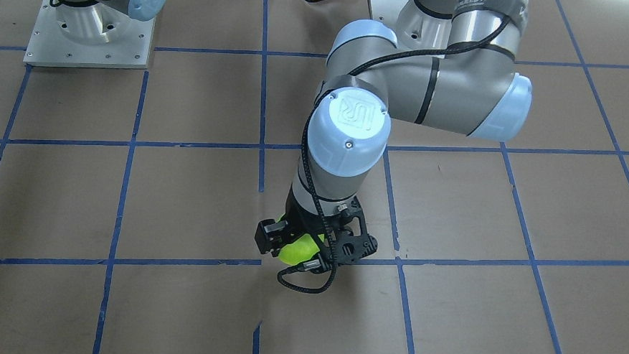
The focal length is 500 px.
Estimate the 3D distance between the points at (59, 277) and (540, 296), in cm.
80.2
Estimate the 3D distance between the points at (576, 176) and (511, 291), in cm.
29.7
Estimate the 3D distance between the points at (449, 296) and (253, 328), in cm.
32.9
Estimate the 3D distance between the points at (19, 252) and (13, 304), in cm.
8.9
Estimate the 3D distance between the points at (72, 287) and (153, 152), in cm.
28.2
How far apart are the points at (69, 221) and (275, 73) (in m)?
0.498
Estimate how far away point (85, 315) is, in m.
0.795
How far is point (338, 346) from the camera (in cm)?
78.6
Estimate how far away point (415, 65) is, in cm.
53.2
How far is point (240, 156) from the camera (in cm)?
95.5
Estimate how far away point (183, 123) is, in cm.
98.7
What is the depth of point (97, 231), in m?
0.864
